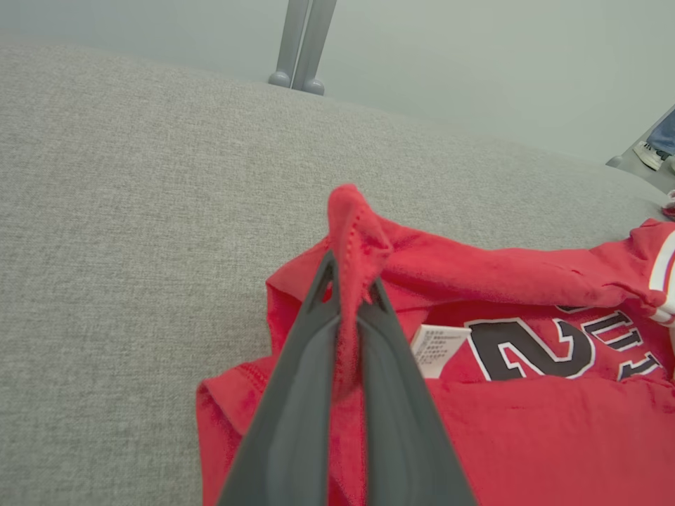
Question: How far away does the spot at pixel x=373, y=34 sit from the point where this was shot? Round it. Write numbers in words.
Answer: Twenty-three inches.

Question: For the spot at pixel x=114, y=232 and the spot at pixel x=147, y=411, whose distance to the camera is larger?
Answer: The spot at pixel x=114, y=232.

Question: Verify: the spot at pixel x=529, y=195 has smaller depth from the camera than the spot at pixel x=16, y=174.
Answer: No.

